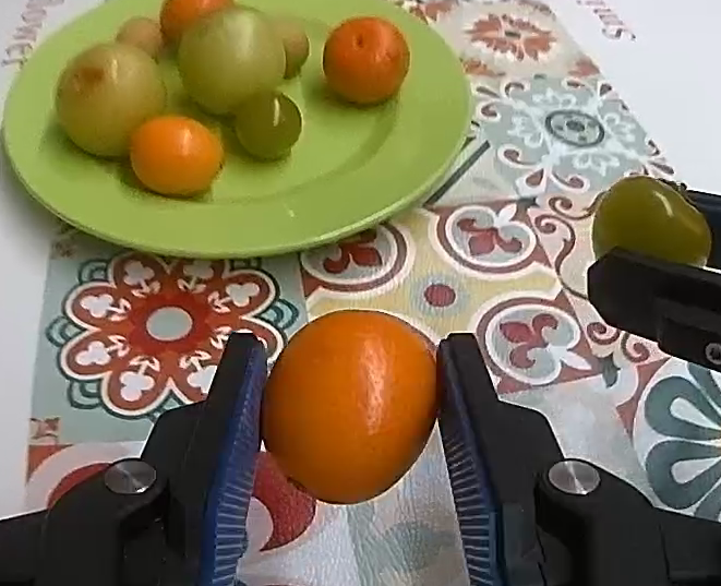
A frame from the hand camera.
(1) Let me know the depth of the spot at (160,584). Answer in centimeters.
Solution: ~7.2 centimeters
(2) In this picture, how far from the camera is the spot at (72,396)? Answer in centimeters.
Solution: ~21.2 centimeters
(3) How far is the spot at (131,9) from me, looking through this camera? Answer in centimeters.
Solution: ~33.4 centimeters
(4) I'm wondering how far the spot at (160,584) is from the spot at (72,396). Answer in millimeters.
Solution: ~159 millimeters
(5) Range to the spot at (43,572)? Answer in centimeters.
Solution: ~6.6 centimeters
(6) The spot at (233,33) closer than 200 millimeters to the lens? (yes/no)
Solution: no
